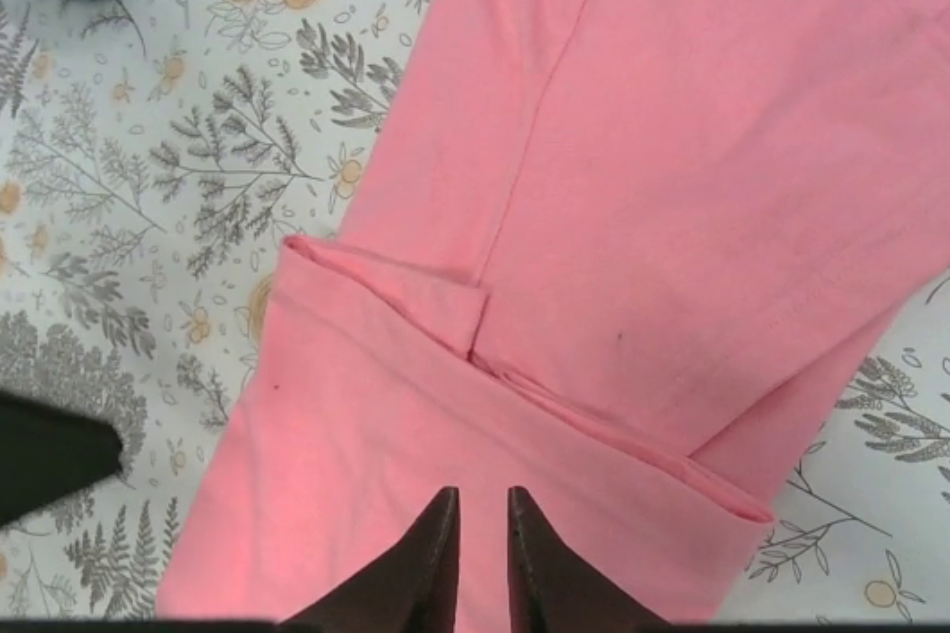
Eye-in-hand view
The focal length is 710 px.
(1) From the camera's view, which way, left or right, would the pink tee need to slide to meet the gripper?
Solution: Left
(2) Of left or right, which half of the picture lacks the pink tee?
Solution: Left
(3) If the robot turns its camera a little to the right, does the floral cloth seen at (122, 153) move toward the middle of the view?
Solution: No
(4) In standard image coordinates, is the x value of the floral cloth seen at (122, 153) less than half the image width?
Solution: Yes
